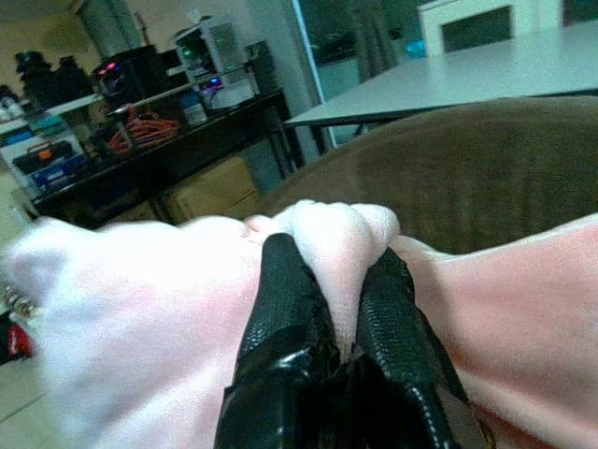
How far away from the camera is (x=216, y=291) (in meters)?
0.101

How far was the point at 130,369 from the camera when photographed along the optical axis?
0.100 meters

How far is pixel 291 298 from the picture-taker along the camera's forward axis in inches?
2.49

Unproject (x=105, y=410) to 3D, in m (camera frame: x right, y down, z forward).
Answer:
(-0.052, 0.050, 0.100)

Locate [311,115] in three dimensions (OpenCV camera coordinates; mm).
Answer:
(35, -312, 1109)

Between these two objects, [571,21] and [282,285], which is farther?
[571,21]

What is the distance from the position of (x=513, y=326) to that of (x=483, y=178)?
1.941 feet

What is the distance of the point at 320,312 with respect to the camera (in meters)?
0.062

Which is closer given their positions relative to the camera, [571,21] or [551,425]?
[551,425]

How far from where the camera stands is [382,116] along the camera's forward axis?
2.920 feet

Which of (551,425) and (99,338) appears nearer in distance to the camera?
(551,425)

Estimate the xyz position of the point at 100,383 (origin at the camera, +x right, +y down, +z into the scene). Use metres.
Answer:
(-0.053, 0.043, 0.100)

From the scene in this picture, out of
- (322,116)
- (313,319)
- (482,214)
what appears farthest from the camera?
(322,116)

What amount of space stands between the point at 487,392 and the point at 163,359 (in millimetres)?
79

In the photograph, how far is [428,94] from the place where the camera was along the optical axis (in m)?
0.902

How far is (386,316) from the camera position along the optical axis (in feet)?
0.202

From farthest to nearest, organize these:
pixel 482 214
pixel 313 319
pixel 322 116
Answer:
pixel 322 116 → pixel 482 214 → pixel 313 319

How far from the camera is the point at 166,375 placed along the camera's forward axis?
0.325ft

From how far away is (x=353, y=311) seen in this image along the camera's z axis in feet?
0.214

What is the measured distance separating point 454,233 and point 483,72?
501 mm

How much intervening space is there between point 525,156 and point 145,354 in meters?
0.622

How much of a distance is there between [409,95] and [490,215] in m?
0.462

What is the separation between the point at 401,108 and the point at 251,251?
83.9 centimetres
